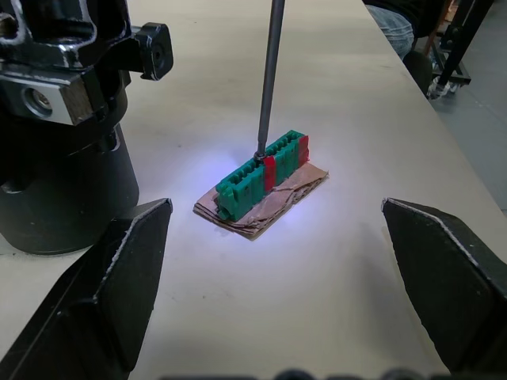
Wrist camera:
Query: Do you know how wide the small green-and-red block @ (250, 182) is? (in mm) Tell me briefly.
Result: The small green-and-red block @ (250, 182) is approximately 14 mm in width.
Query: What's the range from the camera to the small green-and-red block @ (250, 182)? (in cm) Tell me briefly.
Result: The distance from the camera to the small green-and-red block @ (250, 182) is 11.3 cm.
